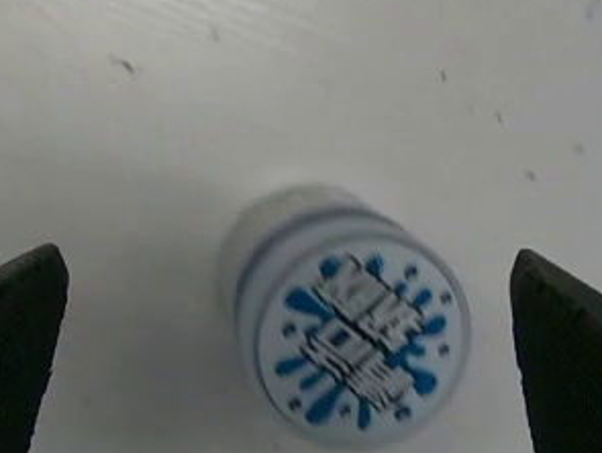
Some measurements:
Ranking the small blue-white roll near (349,339) and the point at (474,1) by distance from the camera, which comes out farther? Reply in plain English. Given the small blue-white roll near (349,339) and the point at (474,1), the farther one from the lens is the point at (474,1).
Who is nearer to the camera, the point at (82,90) or the point at (449,262)? Reply in plain English. Depth-wise, of the point at (82,90) and the point at (449,262), the nearer is the point at (82,90).
Guess how far the point at (272,164) is from the lens. Reply in plain English. The point at (272,164) has a depth from the camera of 27.7 cm.
what is distance of the point at (58,274) to the camera
Reply in plain English. The point at (58,274) is at a depth of 15.0 cm.
I'd like the distance from the camera to the point at (490,407). Reply in plain English. The point at (490,407) has a depth from the camera of 31.6 cm.
Camera distance of the point at (294,233)? Reply in plain English. In camera coordinates, the point at (294,233) has a depth of 23.0 cm.
